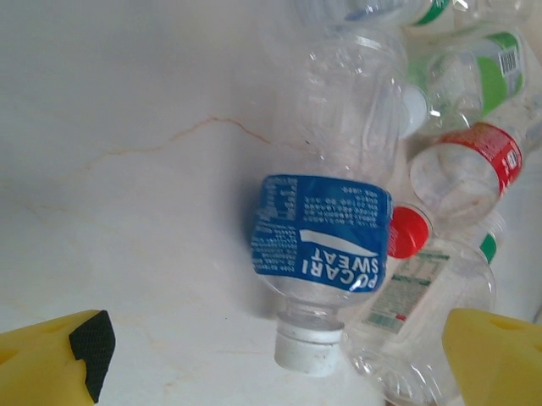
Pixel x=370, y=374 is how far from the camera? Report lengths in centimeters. 21.3 cm
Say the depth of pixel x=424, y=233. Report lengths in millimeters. 195 mm
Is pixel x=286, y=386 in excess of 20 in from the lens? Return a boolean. False
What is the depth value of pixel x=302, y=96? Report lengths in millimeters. 148 mm
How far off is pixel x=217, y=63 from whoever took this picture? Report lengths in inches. 6.6 in
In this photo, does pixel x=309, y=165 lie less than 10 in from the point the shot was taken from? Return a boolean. True
